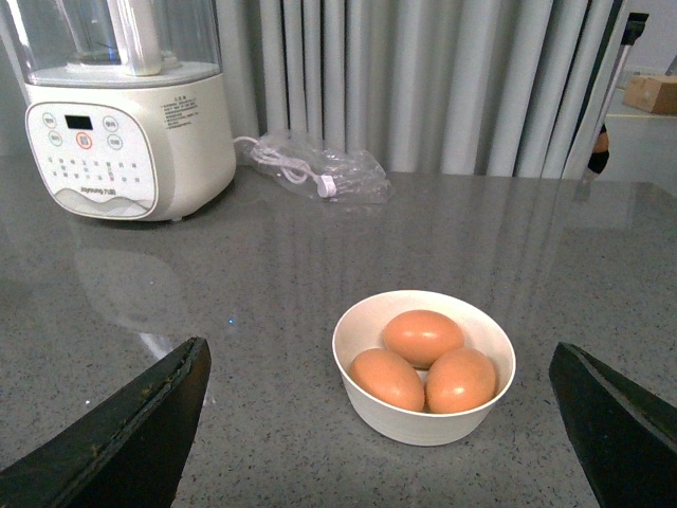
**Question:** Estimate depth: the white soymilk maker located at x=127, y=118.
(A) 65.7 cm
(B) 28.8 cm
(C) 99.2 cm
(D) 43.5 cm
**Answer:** (D) 43.5 cm

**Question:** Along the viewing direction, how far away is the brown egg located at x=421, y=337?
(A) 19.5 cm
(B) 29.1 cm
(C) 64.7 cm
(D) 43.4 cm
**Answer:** (B) 29.1 cm

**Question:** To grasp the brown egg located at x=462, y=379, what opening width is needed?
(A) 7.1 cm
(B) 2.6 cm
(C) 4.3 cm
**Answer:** (C) 4.3 cm

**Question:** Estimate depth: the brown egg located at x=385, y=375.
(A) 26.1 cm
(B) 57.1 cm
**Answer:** (A) 26.1 cm

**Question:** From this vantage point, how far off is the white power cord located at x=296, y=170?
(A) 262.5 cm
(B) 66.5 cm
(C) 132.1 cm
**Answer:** (B) 66.5 cm

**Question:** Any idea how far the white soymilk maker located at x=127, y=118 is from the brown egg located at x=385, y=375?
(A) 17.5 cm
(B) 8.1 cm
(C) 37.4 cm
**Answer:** (C) 37.4 cm

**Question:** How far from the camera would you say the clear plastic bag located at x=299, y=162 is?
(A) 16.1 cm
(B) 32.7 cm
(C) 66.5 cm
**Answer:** (C) 66.5 cm

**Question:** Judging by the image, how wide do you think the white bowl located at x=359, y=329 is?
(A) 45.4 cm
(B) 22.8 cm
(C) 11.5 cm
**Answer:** (C) 11.5 cm

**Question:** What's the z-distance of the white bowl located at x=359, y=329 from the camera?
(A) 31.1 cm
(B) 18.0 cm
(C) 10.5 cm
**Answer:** (A) 31.1 cm

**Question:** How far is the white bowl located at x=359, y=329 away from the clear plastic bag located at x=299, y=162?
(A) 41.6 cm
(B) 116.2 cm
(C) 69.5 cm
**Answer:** (A) 41.6 cm

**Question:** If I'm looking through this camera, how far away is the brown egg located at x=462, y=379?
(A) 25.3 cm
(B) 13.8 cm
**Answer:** (A) 25.3 cm

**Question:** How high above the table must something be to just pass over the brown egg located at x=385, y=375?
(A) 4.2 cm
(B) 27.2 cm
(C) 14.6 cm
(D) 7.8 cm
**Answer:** (A) 4.2 cm

